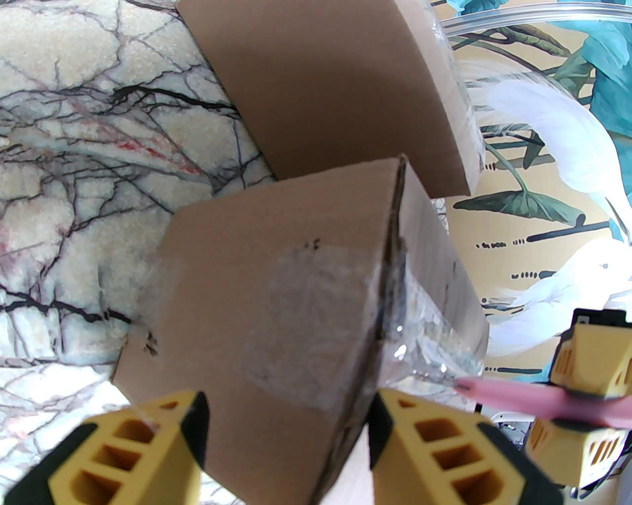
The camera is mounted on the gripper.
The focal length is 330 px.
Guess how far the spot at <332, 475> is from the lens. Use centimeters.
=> Somewhere near 7.3 cm.
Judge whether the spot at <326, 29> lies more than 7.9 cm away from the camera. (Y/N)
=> Y
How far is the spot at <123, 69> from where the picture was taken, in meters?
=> About 0.188 m from the camera.
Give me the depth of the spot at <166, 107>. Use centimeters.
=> It's 21.6 cm away.
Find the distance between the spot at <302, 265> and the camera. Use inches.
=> That's 4.4 in.
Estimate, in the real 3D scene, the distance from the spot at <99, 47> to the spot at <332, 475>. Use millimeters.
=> My estimate is 269 mm.
